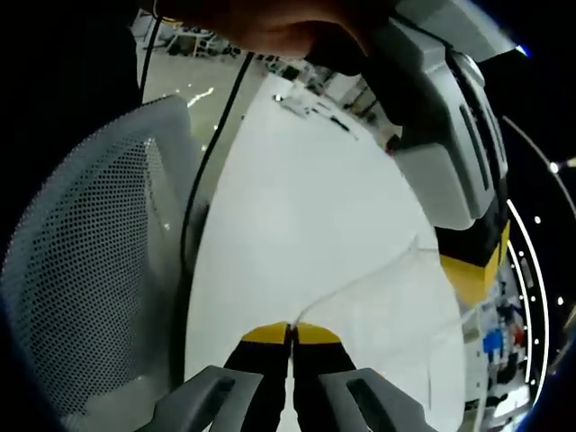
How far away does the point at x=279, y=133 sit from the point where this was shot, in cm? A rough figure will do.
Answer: It's 49 centimetres away.
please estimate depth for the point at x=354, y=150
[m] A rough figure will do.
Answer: Roughly 0.79 metres.
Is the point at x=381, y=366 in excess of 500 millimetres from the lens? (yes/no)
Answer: No
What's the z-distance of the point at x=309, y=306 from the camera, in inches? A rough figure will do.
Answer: The depth is 10 inches.
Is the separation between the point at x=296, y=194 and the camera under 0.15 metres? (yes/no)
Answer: No
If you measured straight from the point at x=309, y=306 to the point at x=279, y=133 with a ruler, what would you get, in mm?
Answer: approx 451 millimetres
